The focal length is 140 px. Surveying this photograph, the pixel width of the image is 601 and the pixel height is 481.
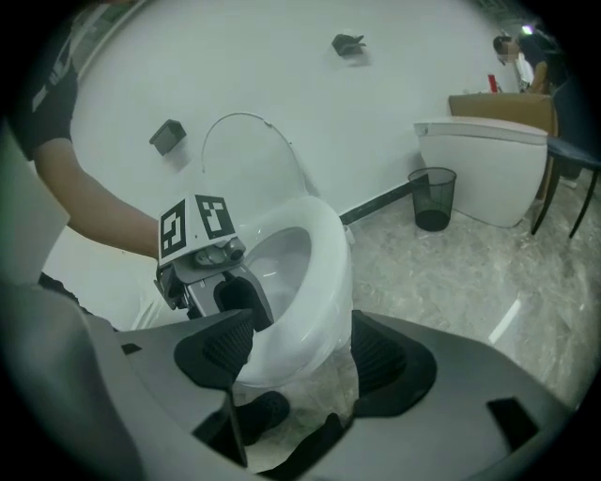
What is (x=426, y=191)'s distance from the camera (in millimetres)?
472

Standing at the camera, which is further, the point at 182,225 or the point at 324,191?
the point at 324,191

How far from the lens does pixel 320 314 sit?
5.43 inches

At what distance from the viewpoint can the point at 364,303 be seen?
498 mm

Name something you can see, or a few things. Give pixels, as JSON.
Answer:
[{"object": "black wire wastebasket", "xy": [432, 196]}, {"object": "low white partition", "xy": [488, 169]}]

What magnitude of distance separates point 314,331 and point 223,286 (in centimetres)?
11.6

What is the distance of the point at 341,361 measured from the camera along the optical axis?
1.246ft

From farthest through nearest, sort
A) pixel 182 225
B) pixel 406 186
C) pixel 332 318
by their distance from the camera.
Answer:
pixel 406 186 > pixel 332 318 > pixel 182 225

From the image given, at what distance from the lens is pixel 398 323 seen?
60 millimetres

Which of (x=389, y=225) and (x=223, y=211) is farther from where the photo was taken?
(x=389, y=225)

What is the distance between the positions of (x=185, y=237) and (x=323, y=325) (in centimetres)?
16.1

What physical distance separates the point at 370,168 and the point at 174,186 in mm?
1210

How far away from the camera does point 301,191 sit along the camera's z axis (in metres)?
0.472

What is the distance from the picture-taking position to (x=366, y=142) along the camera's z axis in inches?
26.94

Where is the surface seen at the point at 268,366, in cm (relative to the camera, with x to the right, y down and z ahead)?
(-3.4, 12.9, 11.4)

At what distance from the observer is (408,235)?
62.3 centimetres

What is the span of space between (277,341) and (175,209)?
18.0 cm

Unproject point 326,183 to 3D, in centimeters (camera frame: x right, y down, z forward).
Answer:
(14.8, -33.9, 79.4)
